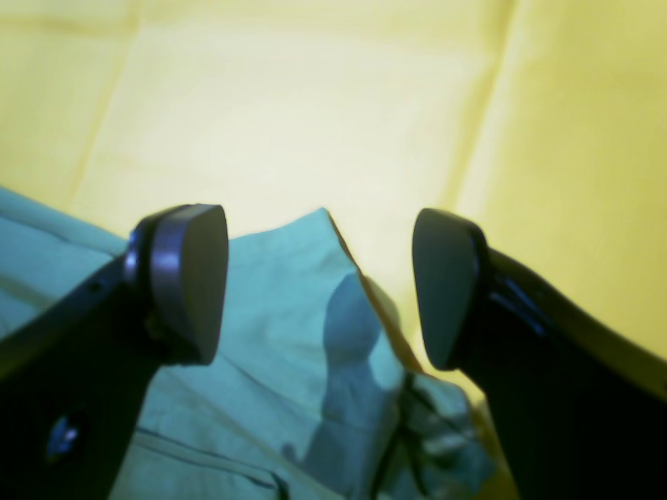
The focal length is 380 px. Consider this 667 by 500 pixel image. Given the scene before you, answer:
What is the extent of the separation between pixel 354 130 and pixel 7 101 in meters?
0.271

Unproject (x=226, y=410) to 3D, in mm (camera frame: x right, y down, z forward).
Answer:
(-60, 89, 209)

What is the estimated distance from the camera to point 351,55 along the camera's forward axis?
0.221 m

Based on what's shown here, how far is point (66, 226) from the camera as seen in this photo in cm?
24.8

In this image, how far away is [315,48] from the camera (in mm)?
226

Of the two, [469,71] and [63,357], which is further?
[469,71]

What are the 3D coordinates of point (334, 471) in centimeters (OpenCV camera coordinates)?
(0.0, 11.1, 19.1)

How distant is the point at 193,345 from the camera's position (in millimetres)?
83

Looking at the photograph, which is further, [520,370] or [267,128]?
[267,128]

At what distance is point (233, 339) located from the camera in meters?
0.213

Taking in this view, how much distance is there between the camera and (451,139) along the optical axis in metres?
0.206

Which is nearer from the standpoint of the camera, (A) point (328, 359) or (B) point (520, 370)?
(B) point (520, 370)

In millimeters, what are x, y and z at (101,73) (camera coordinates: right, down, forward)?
(-163, -124, 258)

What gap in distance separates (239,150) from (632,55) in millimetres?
213

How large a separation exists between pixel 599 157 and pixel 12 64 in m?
0.401

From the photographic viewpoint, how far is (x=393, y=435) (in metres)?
0.186

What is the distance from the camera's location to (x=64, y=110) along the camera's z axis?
0.262 metres

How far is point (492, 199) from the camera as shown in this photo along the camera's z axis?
0.199m

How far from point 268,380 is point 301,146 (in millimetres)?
132

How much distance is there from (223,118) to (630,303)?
23.6 centimetres

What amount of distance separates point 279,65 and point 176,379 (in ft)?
0.644
